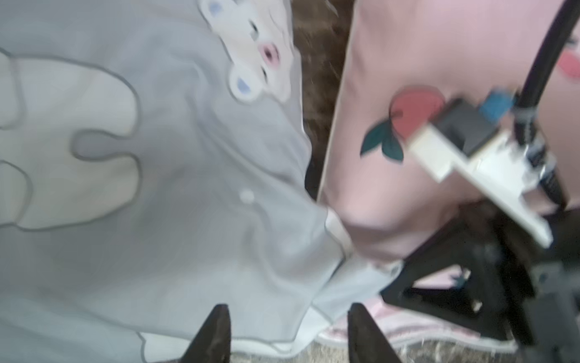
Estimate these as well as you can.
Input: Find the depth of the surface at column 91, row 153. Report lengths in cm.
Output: 14.6cm
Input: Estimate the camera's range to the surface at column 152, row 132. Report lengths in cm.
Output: 15.7cm
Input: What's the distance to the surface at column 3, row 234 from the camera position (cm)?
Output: 13.9cm
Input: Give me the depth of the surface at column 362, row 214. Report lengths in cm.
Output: 25.7cm
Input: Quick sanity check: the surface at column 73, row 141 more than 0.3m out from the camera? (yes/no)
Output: no
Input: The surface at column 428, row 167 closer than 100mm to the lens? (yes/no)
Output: no
